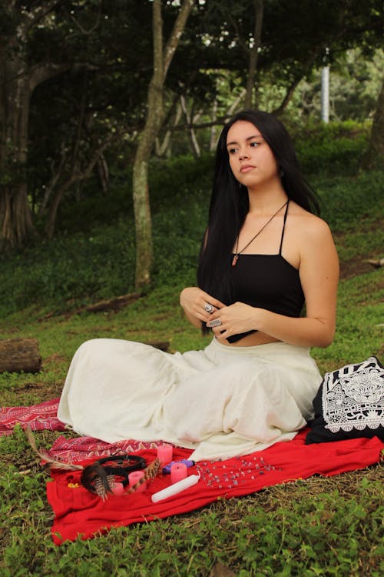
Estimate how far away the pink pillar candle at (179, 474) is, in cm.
342.8
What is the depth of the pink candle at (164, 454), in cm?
367.4
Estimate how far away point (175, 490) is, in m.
3.30
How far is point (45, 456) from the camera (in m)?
3.66
